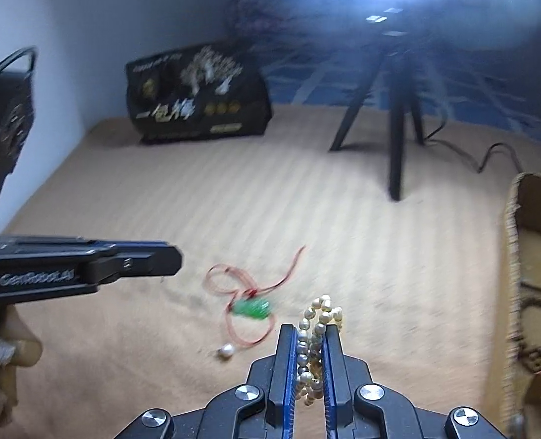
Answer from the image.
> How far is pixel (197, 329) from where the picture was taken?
9.0 in
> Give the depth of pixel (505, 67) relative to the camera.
39.2 in
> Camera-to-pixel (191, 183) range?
15.2 in
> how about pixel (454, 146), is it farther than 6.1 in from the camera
Yes
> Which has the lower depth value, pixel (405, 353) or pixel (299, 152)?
Pixel (405, 353)
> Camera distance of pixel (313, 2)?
33.0 in
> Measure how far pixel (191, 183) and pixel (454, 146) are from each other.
14.1 in
